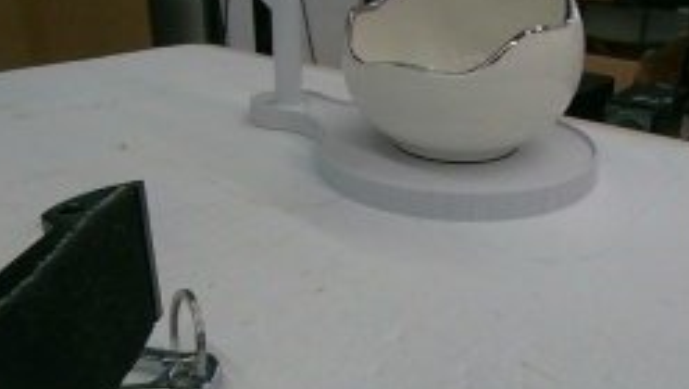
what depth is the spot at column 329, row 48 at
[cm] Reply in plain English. It's 235 centimeters away.
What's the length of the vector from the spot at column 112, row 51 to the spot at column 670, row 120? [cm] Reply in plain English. Best guess: 183 centimeters.
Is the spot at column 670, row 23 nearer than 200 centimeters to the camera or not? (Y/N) N
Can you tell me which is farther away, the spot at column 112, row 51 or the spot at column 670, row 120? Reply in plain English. I'd go with the spot at column 112, row 51.
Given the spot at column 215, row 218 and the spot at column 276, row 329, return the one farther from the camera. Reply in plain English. The spot at column 215, row 218, I'd say.
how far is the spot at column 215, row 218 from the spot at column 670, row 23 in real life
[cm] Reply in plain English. Best guess: 315 centimeters.
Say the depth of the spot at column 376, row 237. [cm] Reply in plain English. Looks like 28 centimeters.
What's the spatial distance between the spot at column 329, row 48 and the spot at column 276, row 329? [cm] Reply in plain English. That's roughly 222 centimeters.
